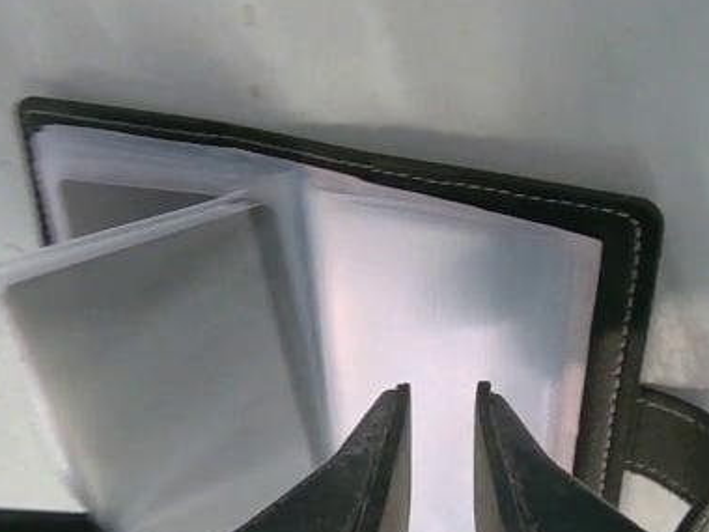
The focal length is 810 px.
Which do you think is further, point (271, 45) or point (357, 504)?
point (271, 45)

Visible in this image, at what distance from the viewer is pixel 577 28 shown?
0.453 feet

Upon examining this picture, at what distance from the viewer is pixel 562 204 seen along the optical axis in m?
0.148

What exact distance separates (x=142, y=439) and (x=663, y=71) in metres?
0.123

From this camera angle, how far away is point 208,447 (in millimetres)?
178

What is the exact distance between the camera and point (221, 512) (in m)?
0.184

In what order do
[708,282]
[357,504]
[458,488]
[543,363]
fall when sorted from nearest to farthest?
1. [357,504]
2. [708,282]
3. [543,363]
4. [458,488]

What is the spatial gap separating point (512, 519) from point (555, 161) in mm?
82

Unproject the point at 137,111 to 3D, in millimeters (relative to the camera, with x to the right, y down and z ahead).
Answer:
(-50, -36, 198)

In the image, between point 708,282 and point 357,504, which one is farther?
point 708,282

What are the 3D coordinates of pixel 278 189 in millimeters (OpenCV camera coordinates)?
(-15, -16, 173)

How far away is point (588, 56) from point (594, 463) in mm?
83

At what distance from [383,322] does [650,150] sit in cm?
7.1

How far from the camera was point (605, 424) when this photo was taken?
160mm

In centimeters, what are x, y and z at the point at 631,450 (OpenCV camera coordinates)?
(5.8, 3.9, 16.2)

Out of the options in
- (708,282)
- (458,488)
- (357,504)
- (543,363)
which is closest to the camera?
(357,504)

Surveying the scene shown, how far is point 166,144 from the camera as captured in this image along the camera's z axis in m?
0.189

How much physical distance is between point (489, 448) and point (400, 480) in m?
0.013

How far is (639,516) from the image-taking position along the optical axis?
16.9 centimetres

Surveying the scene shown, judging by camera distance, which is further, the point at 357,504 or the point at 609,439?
the point at 609,439

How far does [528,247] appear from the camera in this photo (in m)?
0.156

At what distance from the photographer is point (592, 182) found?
147mm

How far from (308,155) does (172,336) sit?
4.7 centimetres
